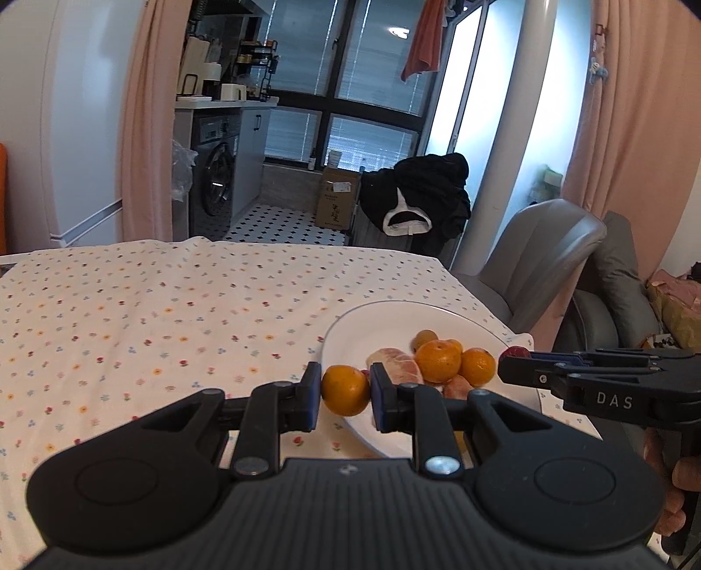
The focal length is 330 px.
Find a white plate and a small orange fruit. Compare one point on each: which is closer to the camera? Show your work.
White plate: pixel (368, 327), depth ≈ 31.6 cm
Small orange fruit: pixel (437, 359), depth ≈ 28.2 cm
Depths: 28.2 < 31.6
Answer: small orange fruit
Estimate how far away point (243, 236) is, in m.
2.09
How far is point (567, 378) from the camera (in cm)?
14.0
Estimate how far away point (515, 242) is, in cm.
111.4
